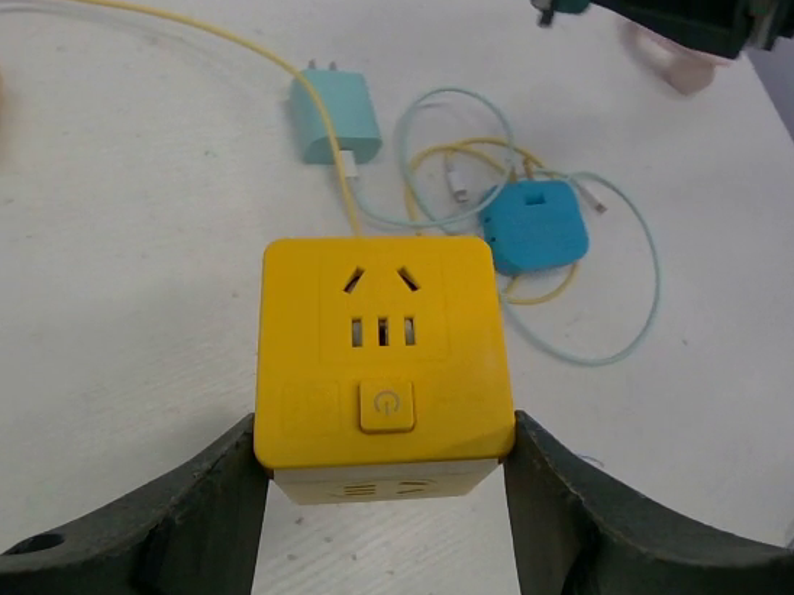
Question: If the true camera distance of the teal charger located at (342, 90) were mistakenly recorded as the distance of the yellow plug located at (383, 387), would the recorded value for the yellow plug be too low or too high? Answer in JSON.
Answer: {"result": "too high"}

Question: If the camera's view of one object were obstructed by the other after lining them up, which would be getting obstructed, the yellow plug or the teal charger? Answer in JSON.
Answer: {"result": "the teal charger"}

